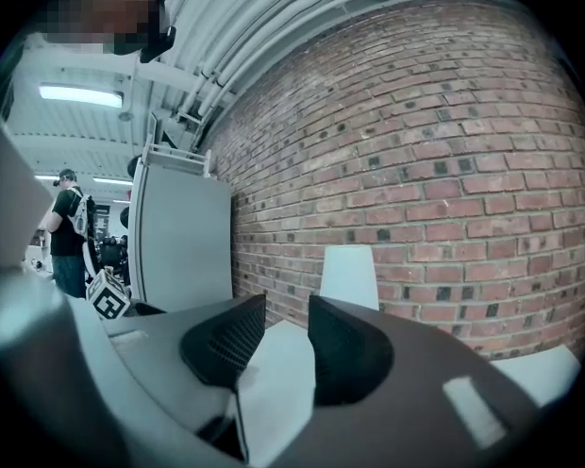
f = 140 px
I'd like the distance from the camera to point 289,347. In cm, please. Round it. 44 centimeters
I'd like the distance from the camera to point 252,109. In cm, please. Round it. 83 centimeters
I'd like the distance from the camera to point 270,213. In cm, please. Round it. 69 centimeters
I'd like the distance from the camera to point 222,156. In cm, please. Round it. 110 centimeters
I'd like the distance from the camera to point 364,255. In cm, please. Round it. 30 centimeters
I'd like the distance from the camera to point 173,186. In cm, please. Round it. 56 centimeters
